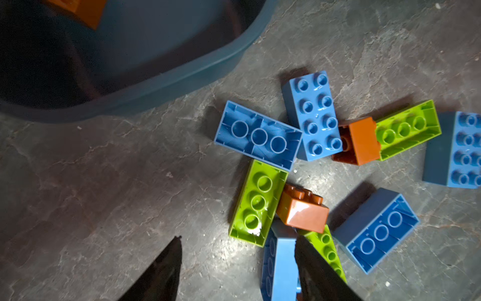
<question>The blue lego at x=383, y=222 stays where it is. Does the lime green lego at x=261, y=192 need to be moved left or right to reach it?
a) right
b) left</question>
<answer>a</answer>
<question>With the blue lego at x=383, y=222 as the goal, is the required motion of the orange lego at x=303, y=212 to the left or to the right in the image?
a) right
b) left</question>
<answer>a</answer>
